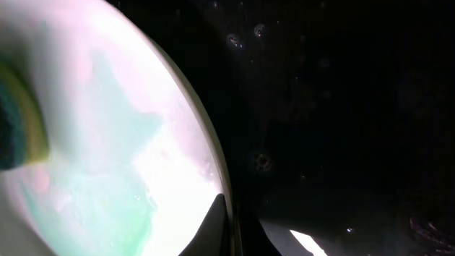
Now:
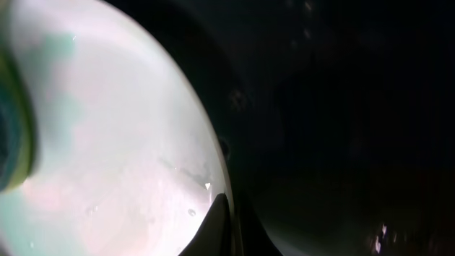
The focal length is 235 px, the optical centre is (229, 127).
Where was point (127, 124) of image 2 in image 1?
[150, 181]
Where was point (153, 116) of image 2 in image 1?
[175, 176]
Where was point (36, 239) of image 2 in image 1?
out of view
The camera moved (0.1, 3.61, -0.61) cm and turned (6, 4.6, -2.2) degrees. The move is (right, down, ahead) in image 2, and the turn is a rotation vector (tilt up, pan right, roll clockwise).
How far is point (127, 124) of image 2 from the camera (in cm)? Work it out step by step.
In image 1: (150, 181)
Lens distortion: small
With the camera's turn undone = (150, 181) rotated by (-6, -4.6, 2.2) degrees = (123, 206)
Shift in y = 206 − 124 = 82 px
Pixels from centre = 206 − 127 = 79 px
Depth = (focal length × move down − pixels from centre × move ahead) ÷ shift = (235 × 3.61 − 79 × (-0.61)) ÷ 82 = (848.35 − (-48.19)) ÷ 82 = 896.54 ÷ 82 = 10.9 cm
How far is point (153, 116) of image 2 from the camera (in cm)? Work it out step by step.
In image 1: (175, 176)
Lens distortion: small
With the camera's turn undone = (175, 176) rotated by (-6, -4.6, 2.2) degrees = (150, 201)
Shift in y = 201 − 116 = 85 px
Pixels from centre = 201 − 127 = 74 px
Depth = (focal length × move down − pixels from centre × move ahead) ÷ shift = (235 × 3.61 − 74 × (-0.61)) ÷ 85 = (848.35 − (-45.14)) ÷ 85 = 893.49 ÷ 85 = 10.5 cm
